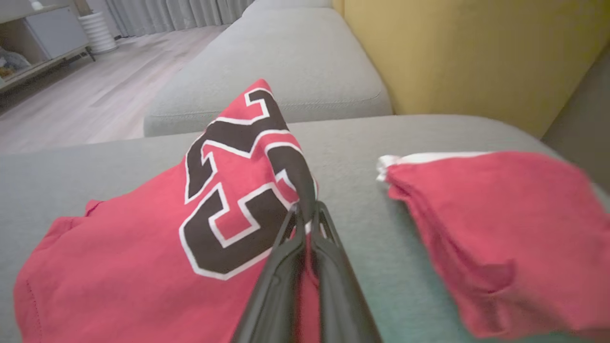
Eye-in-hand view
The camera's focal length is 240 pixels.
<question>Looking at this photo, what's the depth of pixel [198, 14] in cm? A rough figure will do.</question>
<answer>286 cm</answer>
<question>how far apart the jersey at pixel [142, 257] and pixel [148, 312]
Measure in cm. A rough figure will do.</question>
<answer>3 cm</answer>
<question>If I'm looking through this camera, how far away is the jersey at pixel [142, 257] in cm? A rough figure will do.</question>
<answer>12 cm</answer>
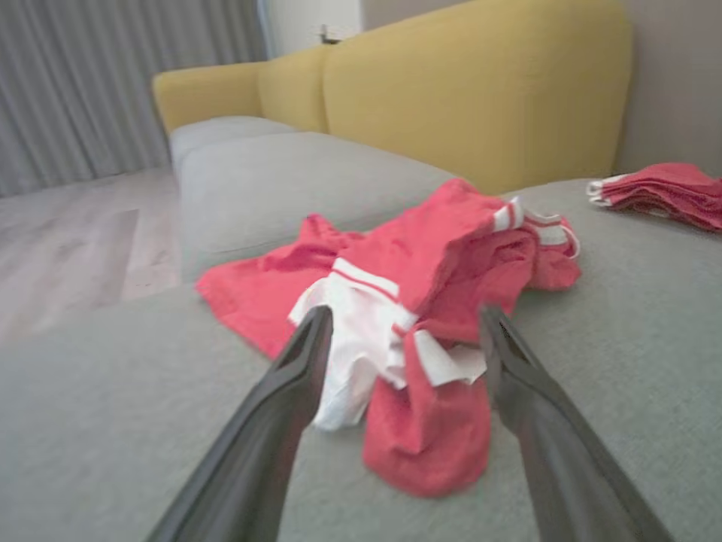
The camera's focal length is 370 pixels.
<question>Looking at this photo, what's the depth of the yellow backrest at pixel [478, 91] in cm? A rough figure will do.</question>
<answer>74 cm</answer>
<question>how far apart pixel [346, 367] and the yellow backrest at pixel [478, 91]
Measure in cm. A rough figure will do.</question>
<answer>74 cm</answer>
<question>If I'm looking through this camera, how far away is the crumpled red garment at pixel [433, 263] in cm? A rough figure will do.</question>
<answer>17 cm</answer>
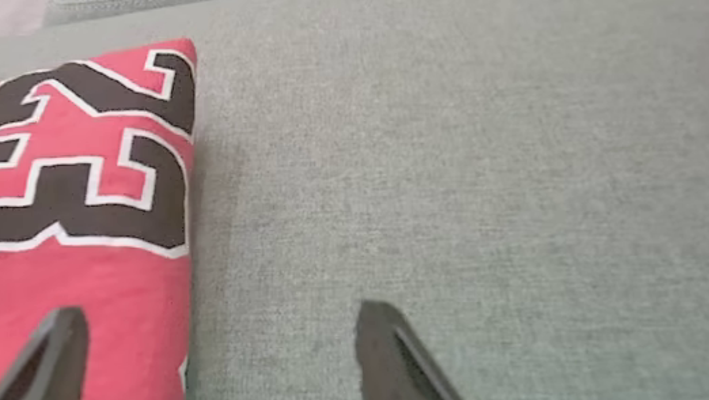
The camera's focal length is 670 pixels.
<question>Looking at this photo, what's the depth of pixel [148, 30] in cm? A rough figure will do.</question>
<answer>35 cm</answer>
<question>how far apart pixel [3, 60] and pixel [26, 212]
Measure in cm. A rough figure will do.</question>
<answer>22 cm</answer>
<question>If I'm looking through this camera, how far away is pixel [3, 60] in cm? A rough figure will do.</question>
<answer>34 cm</answer>
